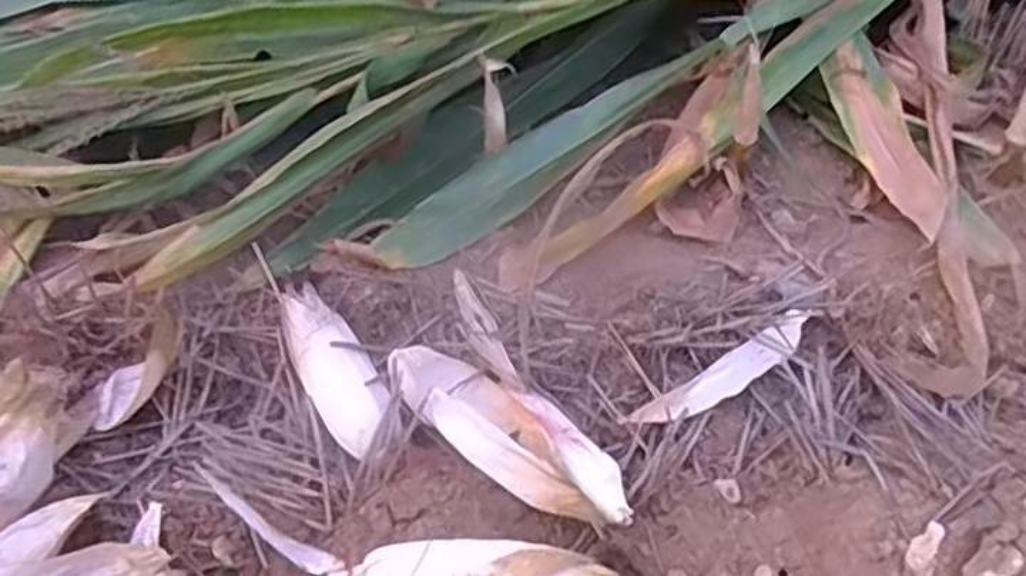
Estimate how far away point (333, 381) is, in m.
0.829
